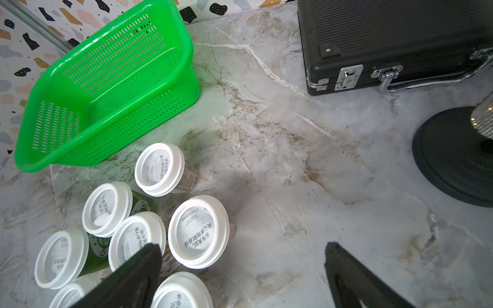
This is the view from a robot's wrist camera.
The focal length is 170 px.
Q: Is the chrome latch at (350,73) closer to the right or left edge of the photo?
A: right
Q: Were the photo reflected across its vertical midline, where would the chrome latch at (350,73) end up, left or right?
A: left
